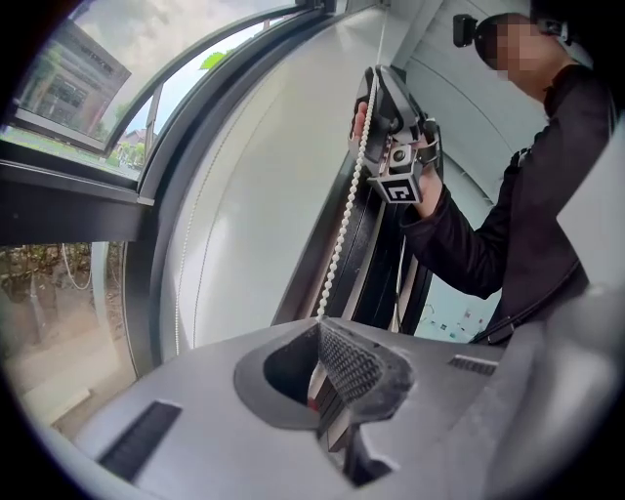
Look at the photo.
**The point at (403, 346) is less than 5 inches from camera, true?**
Yes

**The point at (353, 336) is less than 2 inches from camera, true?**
No

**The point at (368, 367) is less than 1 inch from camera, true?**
No

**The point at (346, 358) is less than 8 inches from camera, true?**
Yes

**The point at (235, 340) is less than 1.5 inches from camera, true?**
No

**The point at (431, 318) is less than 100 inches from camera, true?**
Yes

